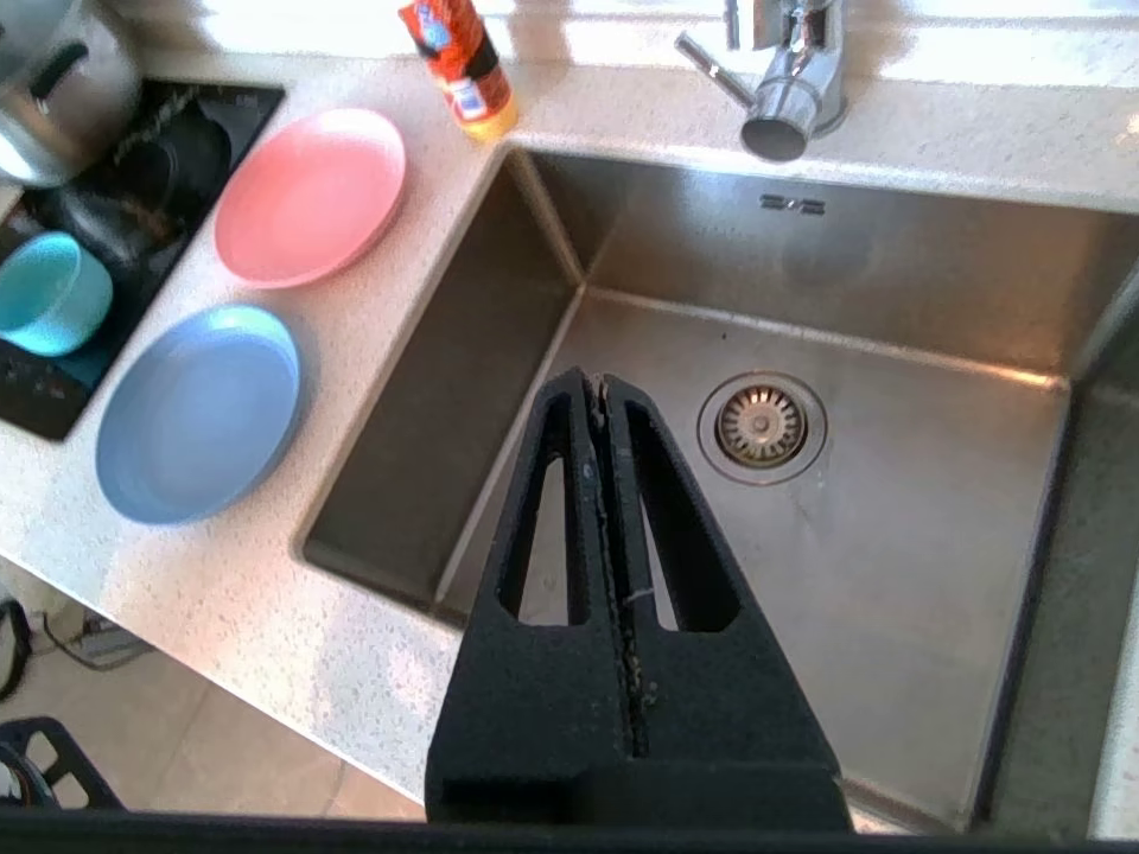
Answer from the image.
> A card covers exactly one half of the image, left or right. Which half must it be if the round drain is showing?
Left
> Which way should the round drain slide to get closer to the centre of the photo, left or right?
Left
